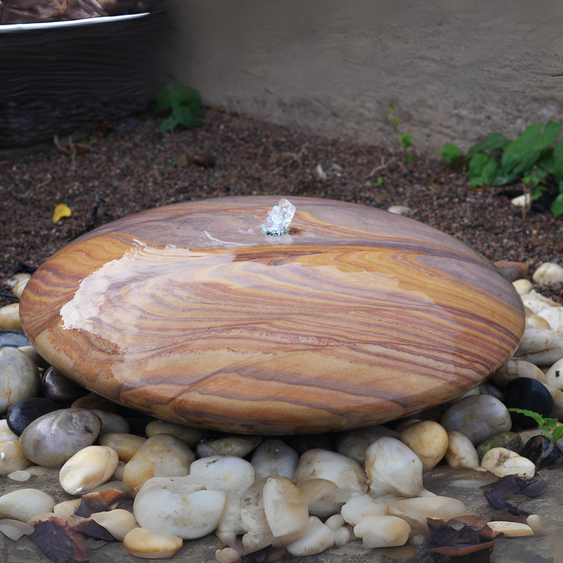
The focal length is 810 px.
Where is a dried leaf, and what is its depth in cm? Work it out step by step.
Pixel: (460, 549)
Edges: (428, 550), (493, 544)
Size in pixels = sqrt((493 - 428)^2 + (550 - 544)^2) = 65 px
Physical size ≈ 5.6 cm
Depth = focal length * physical size / size in pixels = 810 * 5.6 / 65 = 69.8 cm
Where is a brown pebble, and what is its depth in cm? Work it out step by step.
Pixel: (96, 403)
Edges: (75, 401), (119, 406)
Size in pixels = sqrt((119 - 75)^2 + (406 - 401)^2) = 44 px
Physical size ≈ 5.1 cm
Depth = focal length * physical size / size in pixels = 810 * 5.1 / 44 = 93.9 cm
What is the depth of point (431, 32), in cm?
74.7
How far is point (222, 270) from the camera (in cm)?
88.4
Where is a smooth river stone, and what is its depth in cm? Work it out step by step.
Pixel: (273, 314)
Edges: (23, 311), (523, 321)
Size in pixels = sqrt((523 - 23)^2 + (321 - 311)^2) = 500 px
Physical size ≈ 52.6 cm
Depth = focal length * physical size / size in pixels = 810 * 52.6 / 500 = 85.2 cm
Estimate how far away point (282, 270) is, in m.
0.88
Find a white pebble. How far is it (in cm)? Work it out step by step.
Pixel: (178, 507)
Edges: (134, 503), (222, 513)
Size in pixels = sqrt((222 - 134)^2 + (513 - 503)^2) = 89 px
Physical size ≈ 8.4 cm
Depth = focal length * physical size / size in pixels = 810 * 8.4 / 89 = 76.4 cm
